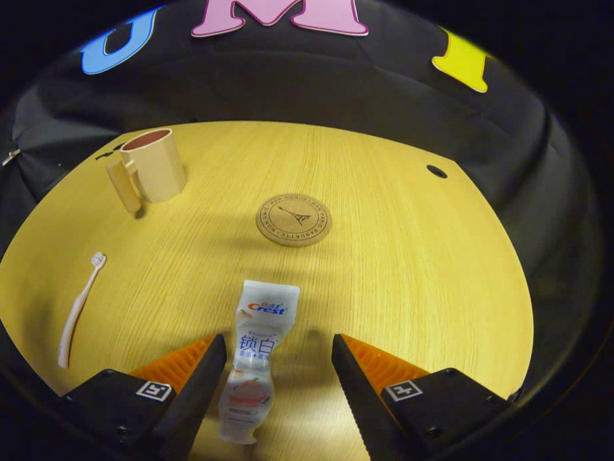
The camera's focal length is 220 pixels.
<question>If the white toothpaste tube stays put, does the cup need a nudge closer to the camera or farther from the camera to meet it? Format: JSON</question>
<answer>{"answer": "closer"}</answer>
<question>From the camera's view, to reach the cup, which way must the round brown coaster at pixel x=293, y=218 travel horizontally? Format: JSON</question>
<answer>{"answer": "left"}</answer>
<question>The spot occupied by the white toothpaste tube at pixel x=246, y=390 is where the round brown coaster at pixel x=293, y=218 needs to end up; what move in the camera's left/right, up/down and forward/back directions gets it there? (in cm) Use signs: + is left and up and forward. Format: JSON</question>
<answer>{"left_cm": 4.1, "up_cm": -15.0, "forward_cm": -14.9}</answer>
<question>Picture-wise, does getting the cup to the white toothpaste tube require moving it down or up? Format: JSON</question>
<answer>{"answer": "down"}</answer>
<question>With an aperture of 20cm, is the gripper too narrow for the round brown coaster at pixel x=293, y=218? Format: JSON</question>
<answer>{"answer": false}</answer>
